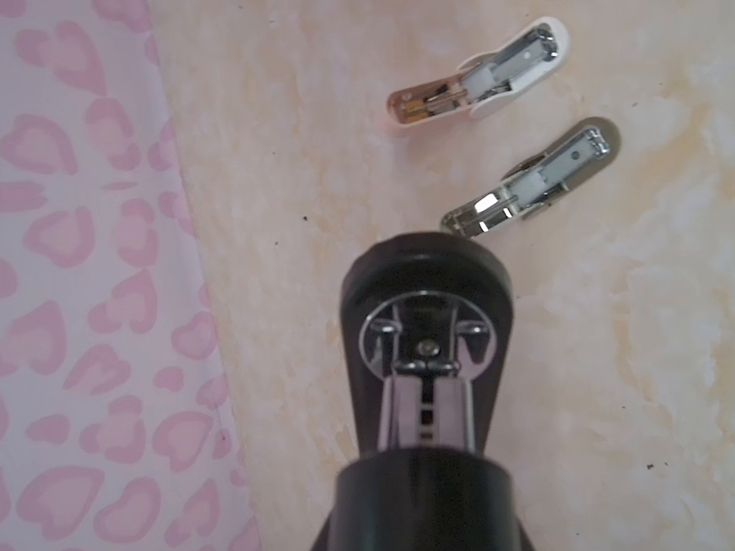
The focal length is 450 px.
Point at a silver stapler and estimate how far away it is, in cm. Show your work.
Position in the image: (531, 177)
Opposite edges: (520, 164), (548, 205)
Apparent size = √((548 - 520)² + (205 - 164)²) = 50 px
True size ≈ 2.7 cm
Depth = focal length · true size / apparent size = 450 · 2.7 / 50 = 24.3 cm
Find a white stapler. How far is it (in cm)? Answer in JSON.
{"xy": [478, 78], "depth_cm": 26.4}
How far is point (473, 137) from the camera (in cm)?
29.9
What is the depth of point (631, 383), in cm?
27.2
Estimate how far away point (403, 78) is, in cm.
32.1
